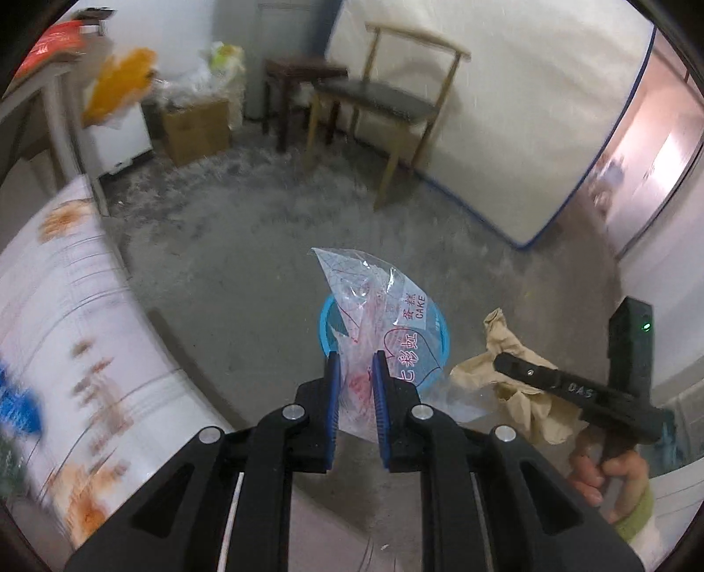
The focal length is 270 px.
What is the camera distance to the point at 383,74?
99.7 cm

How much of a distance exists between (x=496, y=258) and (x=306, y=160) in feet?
2.997

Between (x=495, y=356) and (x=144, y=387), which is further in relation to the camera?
(x=495, y=356)

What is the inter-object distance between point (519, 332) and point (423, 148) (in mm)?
875

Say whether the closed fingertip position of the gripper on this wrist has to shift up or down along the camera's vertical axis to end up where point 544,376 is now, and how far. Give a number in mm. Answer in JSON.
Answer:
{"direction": "down", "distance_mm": 25}

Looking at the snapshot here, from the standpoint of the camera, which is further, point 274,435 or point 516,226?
point 516,226

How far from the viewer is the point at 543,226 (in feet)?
3.261

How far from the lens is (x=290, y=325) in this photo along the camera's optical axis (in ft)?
2.291

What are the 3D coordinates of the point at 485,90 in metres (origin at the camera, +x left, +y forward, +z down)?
(-0.562, 0.789, -0.867)

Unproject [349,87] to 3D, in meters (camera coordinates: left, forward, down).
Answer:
(0.011, 0.753, -0.742)

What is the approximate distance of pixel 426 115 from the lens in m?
0.750

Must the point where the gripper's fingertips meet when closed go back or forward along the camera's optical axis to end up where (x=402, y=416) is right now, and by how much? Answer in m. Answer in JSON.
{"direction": "back", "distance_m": 0.055}

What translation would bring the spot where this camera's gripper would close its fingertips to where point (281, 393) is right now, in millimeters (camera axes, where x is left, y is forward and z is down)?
(168, 470, 194)

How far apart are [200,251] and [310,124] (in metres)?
0.612

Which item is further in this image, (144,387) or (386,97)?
(386,97)

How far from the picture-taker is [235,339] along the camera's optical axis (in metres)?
0.643

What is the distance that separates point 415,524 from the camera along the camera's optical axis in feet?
1.574

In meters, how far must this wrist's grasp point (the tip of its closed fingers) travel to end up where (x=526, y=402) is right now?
0.154

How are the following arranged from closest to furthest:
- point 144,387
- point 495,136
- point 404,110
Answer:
point 144,387 < point 404,110 < point 495,136

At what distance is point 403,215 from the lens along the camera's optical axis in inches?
41.26

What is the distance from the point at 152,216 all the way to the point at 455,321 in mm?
1152

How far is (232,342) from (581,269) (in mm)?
1922

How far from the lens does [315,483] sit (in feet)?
1.650

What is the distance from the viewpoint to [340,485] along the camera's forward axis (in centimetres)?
51.2

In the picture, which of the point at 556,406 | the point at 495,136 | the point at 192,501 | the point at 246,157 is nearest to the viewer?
the point at 192,501

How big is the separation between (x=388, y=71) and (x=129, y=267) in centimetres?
138.9

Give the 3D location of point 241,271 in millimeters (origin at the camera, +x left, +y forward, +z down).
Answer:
(328, 752, -74)
